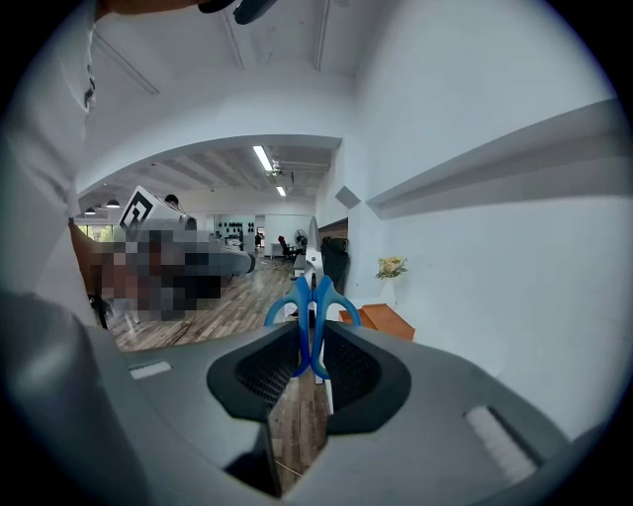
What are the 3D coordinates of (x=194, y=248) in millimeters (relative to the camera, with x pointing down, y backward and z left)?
(-3, -137, 130)

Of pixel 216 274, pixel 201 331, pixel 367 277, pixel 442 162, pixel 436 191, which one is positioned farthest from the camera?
pixel 201 331

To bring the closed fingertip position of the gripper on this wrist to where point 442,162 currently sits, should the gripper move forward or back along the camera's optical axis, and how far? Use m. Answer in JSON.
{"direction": "forward", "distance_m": 0.317}

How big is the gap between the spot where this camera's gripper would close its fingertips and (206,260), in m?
0.128

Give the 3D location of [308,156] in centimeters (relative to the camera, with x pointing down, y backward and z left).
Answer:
(-223.9, -316.6, 14.1)

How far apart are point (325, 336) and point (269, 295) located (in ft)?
9.607

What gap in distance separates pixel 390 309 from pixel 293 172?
4184mm

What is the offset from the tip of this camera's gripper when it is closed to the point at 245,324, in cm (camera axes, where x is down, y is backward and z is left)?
(92.1, -167.1, 90.3)

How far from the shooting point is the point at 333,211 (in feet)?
8.959

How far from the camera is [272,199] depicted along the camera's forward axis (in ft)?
15.700

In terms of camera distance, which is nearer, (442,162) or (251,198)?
(442,162)

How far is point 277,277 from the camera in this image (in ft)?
12.845

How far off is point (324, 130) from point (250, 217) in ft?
13.947

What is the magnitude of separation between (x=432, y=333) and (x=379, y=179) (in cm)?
102.8

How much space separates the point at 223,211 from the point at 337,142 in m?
4.778

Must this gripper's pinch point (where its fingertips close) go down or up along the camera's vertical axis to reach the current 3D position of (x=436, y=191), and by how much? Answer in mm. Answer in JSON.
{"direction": "up", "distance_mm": 375}

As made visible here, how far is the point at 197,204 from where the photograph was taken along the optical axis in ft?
14.780

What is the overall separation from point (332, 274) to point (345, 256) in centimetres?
26.7

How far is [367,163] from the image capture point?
1.142 metres

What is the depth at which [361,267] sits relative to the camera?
1.286 m

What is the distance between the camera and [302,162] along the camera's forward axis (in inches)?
123.66

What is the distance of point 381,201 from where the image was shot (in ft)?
3.756

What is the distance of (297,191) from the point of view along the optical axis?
15.858 ft

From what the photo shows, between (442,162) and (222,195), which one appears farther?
(222,195)

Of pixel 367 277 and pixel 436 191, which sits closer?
pixel 436 191

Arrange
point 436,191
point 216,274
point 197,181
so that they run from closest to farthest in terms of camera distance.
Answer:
point 216,274
point 436,191
point 197,181

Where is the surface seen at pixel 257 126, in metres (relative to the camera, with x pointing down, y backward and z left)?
(-1.248, -1.170, 0.559)
